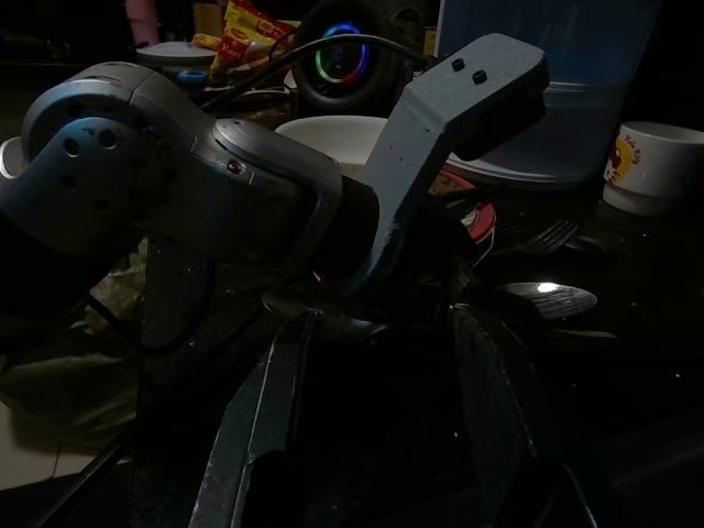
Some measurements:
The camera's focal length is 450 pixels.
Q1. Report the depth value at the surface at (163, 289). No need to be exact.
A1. Roughly 0.29 m

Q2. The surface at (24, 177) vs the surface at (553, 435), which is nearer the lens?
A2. The surface at (553, 435)

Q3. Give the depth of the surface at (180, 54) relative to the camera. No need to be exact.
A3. Roughly 0.82 m

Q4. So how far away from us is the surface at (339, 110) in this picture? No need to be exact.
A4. Roughly 0.57 m

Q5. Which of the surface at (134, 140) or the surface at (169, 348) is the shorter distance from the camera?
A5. The surface at (134, 140)

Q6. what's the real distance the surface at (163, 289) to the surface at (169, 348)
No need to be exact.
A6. Roughly 0.06 m

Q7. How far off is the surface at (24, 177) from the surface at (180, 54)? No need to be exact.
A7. Roughly 0.76 m

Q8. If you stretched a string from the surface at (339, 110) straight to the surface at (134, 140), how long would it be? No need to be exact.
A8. Roughly 0.44 m

